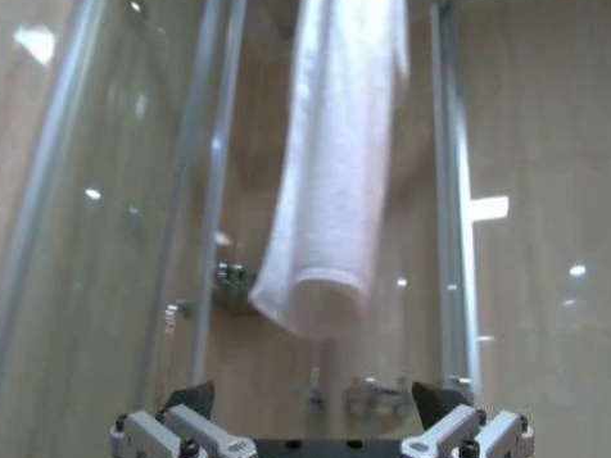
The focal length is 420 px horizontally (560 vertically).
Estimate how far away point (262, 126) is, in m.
1.822
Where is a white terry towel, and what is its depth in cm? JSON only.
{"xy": [349, 63], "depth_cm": 63.9}
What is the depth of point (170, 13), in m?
1.342
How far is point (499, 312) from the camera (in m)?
1.261
